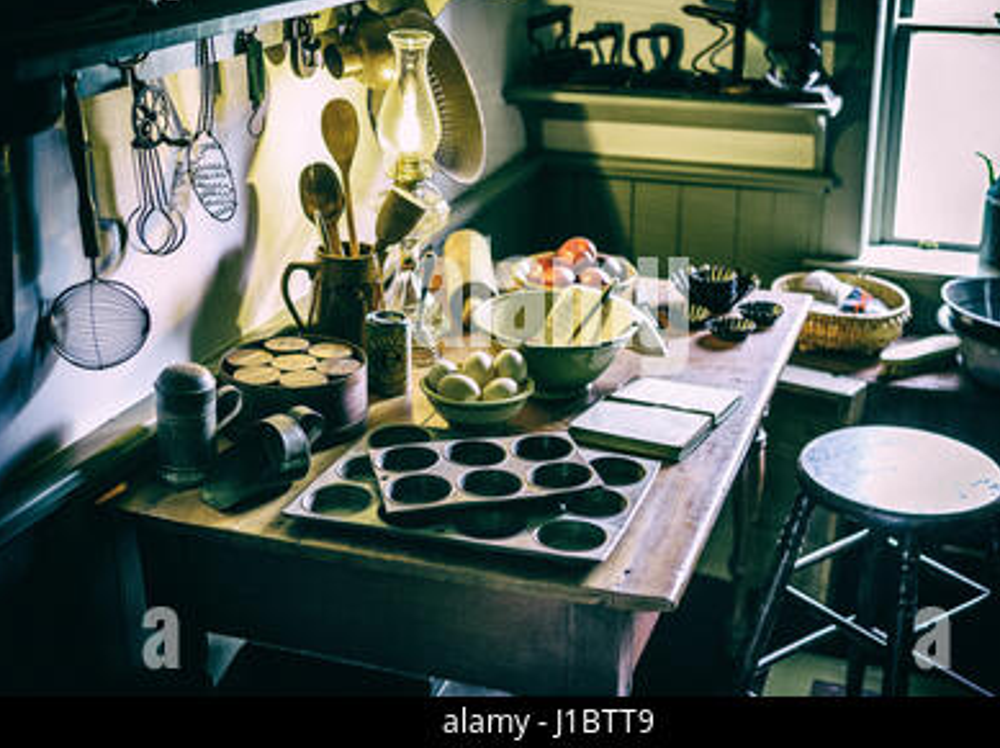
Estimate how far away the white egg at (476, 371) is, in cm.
203.7
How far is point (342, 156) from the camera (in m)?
2.160
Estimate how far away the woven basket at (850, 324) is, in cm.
312.5
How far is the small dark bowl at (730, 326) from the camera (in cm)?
248.8
